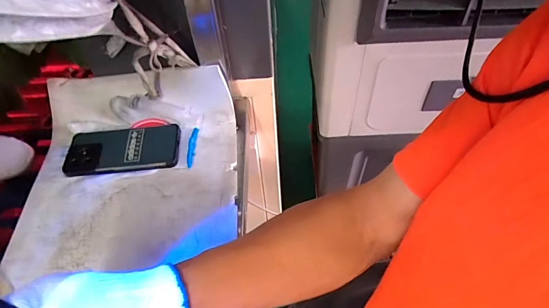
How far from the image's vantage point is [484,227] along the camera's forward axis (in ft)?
0.757

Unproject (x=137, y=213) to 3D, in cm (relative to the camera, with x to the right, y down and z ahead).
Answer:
(-18.6, 8.1, 47.9)

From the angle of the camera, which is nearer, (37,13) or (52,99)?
(37,13)

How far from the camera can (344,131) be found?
85.7 centimetres

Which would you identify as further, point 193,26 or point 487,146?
point 193,26

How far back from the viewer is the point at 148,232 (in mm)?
464

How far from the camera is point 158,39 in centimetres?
46.7

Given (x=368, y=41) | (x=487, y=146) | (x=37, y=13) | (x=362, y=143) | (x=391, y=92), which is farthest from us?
(x=362, y=143)

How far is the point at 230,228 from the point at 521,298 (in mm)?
330

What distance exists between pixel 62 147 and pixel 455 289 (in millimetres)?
555

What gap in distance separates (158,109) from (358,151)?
55.1 centimetres

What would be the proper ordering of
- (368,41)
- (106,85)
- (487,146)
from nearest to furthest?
(487,146)
(106,85)
(368,41)

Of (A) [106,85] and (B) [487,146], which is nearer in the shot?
(B) [487,146]

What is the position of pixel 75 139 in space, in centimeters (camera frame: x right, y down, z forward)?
(-31.0, -2.2, 54.8)

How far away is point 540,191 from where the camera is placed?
0.203 m

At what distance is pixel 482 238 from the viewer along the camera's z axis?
0.231 m

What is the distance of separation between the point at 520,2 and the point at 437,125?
16.56 inches

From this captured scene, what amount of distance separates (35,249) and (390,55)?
0.659m

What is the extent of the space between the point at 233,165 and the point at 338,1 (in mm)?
363

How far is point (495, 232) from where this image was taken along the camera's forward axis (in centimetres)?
22.2

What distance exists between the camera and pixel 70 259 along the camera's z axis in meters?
0.446

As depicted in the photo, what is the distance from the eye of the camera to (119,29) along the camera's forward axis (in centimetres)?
42.7

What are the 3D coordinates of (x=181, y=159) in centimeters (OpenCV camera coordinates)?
(-14.0, 0.9, 53.1)
